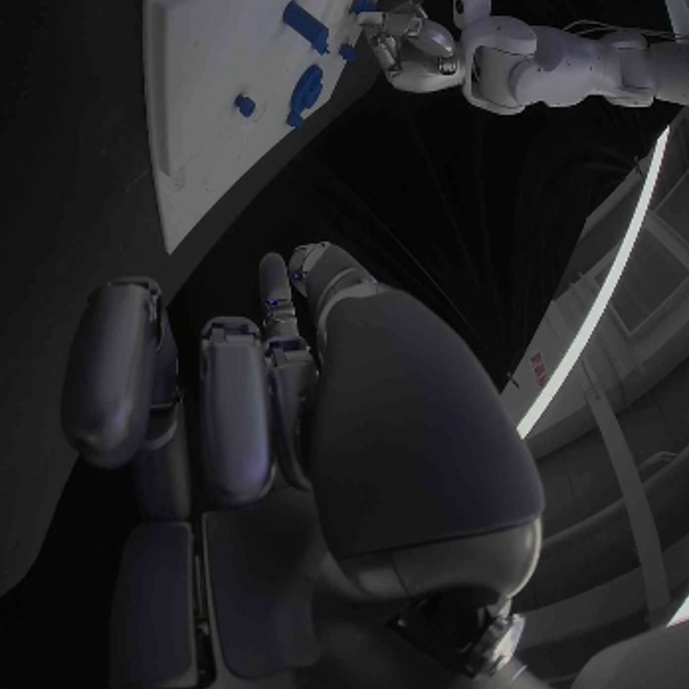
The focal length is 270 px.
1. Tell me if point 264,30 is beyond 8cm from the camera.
yes
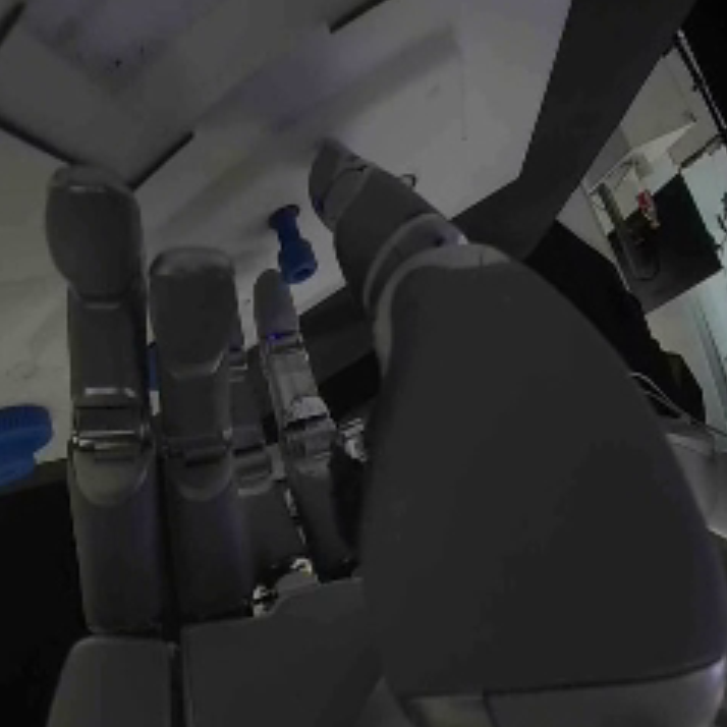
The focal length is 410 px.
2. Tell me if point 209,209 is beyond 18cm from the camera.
no
